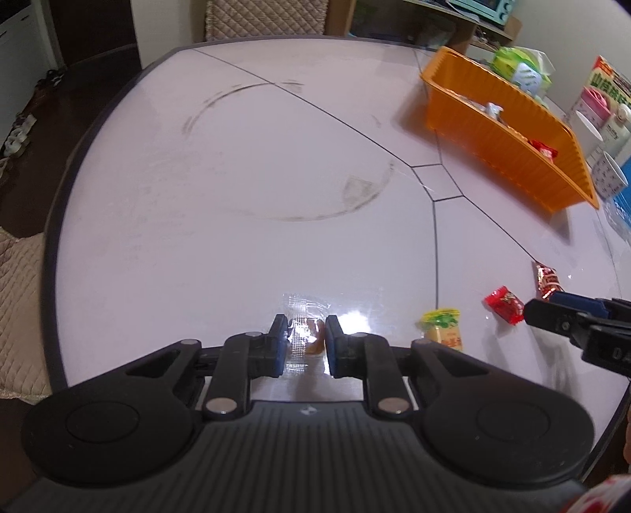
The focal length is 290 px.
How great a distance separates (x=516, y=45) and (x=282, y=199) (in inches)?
60.82

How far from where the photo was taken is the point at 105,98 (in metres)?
1.447

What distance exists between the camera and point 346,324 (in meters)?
0.198

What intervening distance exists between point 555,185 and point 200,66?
0.500 metres

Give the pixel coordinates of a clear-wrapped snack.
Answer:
(312, 336)

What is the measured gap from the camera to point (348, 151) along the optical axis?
0.281 metres

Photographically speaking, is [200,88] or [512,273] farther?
[200,88]

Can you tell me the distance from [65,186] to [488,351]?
42.5 centimetres

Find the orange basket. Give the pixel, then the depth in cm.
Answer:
[509,154], 27.5 cm

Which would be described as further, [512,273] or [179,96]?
[179,96]

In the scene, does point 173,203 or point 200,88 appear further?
point 200,88

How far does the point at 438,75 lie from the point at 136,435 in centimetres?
45.6

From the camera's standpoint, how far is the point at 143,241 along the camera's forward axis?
0.678ft

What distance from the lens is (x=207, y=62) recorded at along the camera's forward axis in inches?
13.82

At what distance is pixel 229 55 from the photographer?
1.205ft

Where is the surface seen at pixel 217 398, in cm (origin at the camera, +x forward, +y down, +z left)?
(6.2, 3.6, 2.2)

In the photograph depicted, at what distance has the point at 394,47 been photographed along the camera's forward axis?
0.467m

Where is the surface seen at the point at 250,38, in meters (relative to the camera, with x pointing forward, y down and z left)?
(0.409, -0.368, 0.102)

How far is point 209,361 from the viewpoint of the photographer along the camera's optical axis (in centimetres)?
9.1
